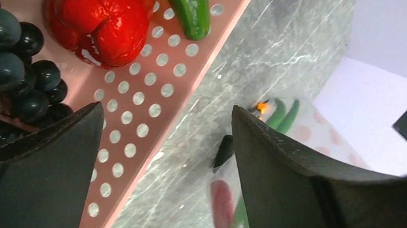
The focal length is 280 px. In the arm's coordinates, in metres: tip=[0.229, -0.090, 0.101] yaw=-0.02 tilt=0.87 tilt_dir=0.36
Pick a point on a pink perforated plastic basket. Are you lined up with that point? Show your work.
Pink perforated plastic basket: pixel (164, 81)
Spot straight below the gripper: (79, 53)
Error right in the picture ~ 0.020 m
Error up in the picture ~ -0.005 m
Picture right, in the arm's axes = (cos(yaw), sin(yaw)) = (cos(-0.02), sin(-0.02)) = (1.000, -0.020)
Picture up, in the arm's axes = (-sin(yaw), cos(yaw)) = (0.020, 1.000)
Move = error right * picture right + error up * picture up = 0.020 * (1.000, -0.020) + (-0.005) * (0.020, 1.000) = (0.020, -0.005) m
Target = tip + move = (0.229, -0.090) + (0.020, -0.005) = (0.249, -0.095) m
Distance to move = sqrt(0.020**2 + (-0.005)**2) = 0.021 m
Lined up (within 0.02 m)? 0.021 >= 0.02, so no
